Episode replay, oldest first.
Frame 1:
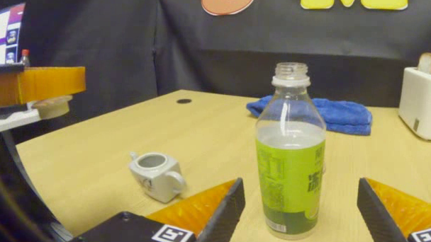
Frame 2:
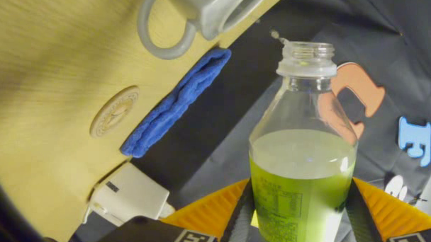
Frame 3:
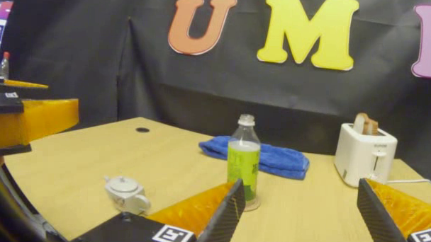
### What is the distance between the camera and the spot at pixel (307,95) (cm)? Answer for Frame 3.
72.2

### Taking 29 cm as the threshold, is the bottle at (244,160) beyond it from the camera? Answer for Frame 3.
yes

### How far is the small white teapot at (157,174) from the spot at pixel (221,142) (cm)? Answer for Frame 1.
23.1

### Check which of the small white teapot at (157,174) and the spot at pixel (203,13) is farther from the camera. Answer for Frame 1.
spot at pixel (203,13)

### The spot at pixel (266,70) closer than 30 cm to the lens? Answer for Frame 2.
no

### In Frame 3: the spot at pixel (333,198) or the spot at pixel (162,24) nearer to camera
spot at pixel (333,198)

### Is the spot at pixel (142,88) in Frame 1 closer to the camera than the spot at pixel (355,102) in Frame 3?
no

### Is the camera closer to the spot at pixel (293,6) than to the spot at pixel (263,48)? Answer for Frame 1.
yes

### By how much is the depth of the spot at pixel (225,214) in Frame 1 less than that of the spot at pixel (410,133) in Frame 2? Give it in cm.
75.2

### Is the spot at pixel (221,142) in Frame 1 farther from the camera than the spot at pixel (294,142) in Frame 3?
no

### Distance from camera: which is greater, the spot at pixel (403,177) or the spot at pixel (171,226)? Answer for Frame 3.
spot at pixel (403,177)

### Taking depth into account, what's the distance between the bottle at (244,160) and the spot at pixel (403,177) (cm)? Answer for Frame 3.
49.7

